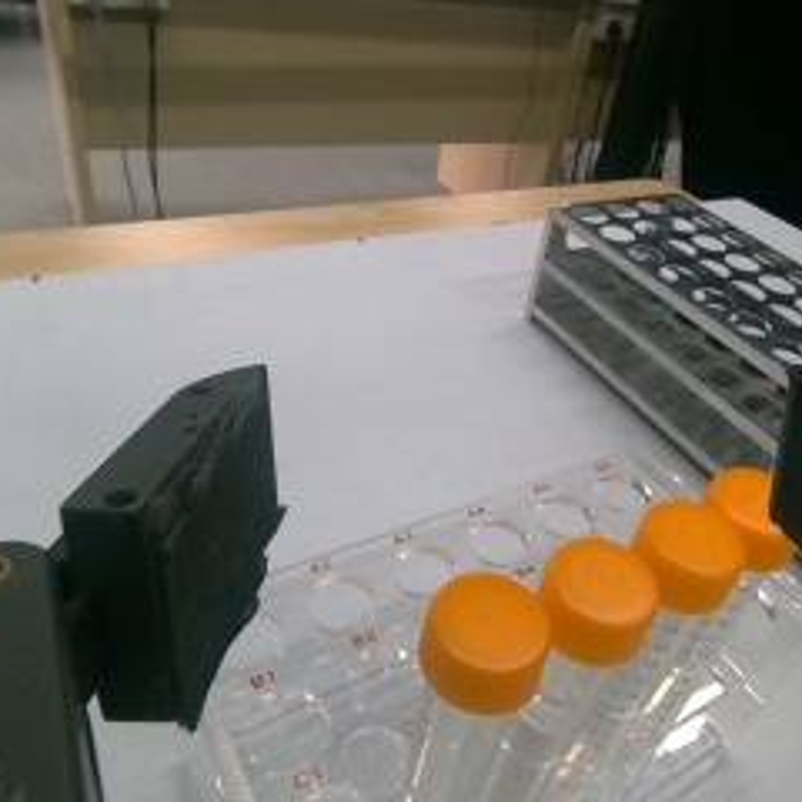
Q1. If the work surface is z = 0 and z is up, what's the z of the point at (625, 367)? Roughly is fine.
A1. Roughly 2 cm

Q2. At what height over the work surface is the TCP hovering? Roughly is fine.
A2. Roughly 15 cm

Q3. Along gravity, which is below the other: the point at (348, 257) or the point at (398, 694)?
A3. The point at (348, 257)

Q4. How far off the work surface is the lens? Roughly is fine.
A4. Roughly 22 cm

